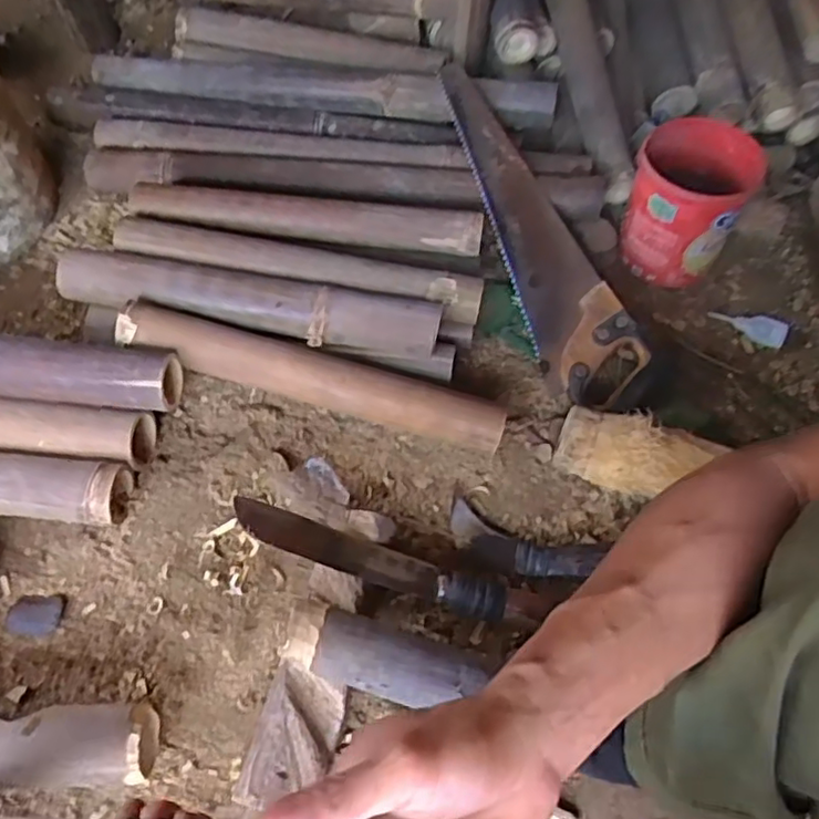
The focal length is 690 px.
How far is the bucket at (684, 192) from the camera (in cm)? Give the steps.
Edges: (729, 123), (633, 273)
Actual span: about 22.7 cm
Apparent span = sqrt((729 - 633)^2 + (273 - 123)^2) = 178 px
Depth = focal length * actual span / apparent span = 690 * 22.7 / 178 = 88.0 cm
